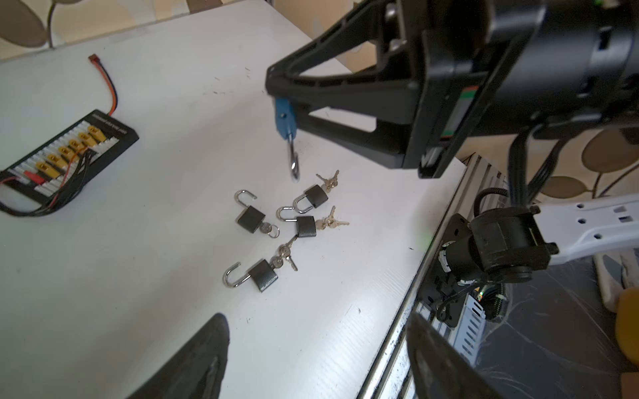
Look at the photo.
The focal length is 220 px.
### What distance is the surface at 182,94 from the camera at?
0.413m

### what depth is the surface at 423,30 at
0.087m

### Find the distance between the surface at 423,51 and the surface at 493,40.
0.021m

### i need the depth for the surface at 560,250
0.249m

